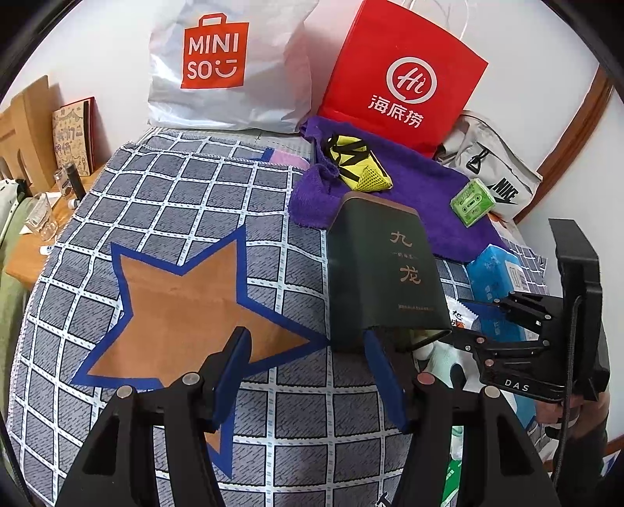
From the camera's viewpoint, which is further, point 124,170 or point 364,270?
point 124,170

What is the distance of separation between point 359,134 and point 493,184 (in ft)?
1.039

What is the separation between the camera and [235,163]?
25.9 cm

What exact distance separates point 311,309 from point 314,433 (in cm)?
9.6

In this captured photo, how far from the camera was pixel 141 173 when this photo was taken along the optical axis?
21.0 centimetres

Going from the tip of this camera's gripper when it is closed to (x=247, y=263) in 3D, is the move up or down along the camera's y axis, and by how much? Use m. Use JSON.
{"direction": "up", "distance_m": 0.041}

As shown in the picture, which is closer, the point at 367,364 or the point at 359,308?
the point at 359,308

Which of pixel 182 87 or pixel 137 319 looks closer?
pixel 137 319

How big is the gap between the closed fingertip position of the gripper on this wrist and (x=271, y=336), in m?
0.049

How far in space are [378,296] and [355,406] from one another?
88mm

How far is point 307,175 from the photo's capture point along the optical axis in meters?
0.219

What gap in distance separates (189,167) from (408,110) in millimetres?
341

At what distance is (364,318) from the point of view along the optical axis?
0.445 feet

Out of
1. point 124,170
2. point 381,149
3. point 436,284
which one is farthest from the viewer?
point 381,149

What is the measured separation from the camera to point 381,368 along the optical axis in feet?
0.294

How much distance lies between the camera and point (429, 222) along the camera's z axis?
0.306m

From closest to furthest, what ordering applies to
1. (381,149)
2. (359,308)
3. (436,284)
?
(359,308), (436,284), (381,149)

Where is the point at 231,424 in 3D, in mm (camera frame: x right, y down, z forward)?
(-51, 101, 130)

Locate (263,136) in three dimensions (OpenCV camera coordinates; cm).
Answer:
(-6.6, -19.8, 30.9)

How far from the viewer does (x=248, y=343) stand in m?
0.111

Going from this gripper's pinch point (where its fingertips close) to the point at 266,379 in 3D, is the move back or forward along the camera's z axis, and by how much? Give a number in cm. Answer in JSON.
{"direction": "forward", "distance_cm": 2.3}

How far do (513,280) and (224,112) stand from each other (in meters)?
0.432

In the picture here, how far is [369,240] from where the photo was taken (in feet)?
0.541

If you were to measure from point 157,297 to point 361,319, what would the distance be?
0.485 feet

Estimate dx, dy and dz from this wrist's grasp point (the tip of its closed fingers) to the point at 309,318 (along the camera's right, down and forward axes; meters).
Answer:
(0.002, 0.002, 0.054)

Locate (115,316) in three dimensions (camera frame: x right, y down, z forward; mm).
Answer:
(-147, 34, 137)

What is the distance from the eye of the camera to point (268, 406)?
14.3cm
